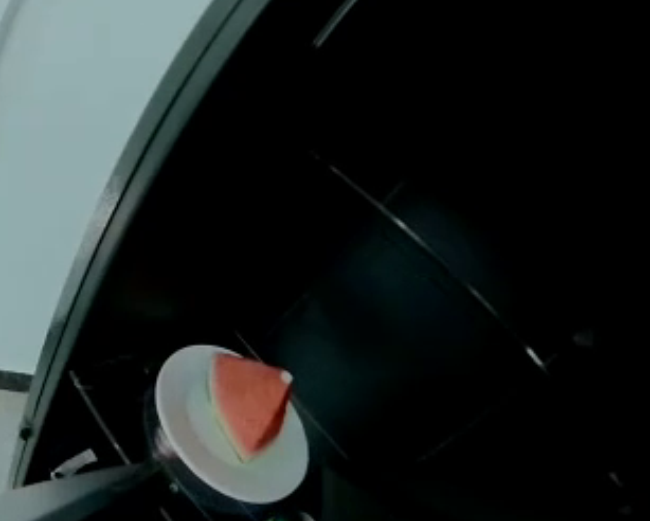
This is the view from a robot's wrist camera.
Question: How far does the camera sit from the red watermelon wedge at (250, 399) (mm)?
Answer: Depth: 228 millimeters.

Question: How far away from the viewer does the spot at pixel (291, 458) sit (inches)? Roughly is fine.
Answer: I'd estimate 9 inches.

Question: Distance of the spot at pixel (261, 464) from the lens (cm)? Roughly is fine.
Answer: Somewhere near 22 centimeters.

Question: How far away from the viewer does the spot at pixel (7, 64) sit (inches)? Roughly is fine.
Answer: 12 inches.

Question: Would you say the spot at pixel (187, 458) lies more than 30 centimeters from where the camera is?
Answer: no

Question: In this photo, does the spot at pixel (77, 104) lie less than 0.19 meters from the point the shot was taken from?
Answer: no

